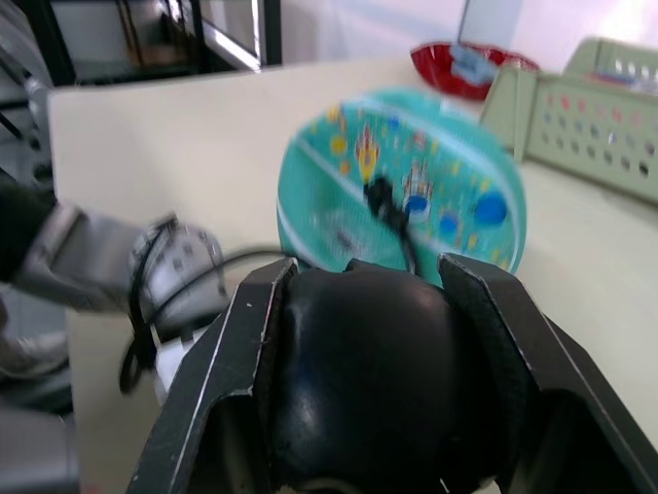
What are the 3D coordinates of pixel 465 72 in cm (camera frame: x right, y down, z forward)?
(23.1, -29.3, 68.9)

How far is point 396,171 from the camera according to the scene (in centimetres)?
26.2

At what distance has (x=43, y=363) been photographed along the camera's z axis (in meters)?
0.983

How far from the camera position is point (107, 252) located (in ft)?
0.858

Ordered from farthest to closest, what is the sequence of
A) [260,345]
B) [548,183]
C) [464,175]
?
[548,183], [464,175], [260,345]

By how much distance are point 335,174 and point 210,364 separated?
0.234 metres

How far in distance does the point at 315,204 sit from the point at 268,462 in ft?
0.764

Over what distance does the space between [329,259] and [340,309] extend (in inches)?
7.79

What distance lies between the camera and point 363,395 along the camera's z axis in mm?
64

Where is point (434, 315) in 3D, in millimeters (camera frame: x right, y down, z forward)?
(19, 13, 73)

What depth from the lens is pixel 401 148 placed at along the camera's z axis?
260 millimetres

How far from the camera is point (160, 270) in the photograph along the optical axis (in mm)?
257

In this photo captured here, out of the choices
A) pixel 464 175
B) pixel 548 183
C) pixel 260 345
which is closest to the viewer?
pixel 260 345

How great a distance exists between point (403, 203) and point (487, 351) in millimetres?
195

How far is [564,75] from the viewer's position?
0.433 meters

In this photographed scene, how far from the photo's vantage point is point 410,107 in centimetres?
26.1

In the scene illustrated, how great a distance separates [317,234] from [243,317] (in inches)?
8.33

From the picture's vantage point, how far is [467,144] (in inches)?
9.46

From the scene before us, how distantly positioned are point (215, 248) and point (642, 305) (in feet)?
1.169

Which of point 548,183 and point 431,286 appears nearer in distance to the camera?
point 431,286

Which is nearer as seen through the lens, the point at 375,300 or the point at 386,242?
the point at 375,300

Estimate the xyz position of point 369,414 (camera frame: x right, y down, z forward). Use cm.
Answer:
(0.6, 2.6, 6.2)

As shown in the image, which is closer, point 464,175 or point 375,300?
point 375,300
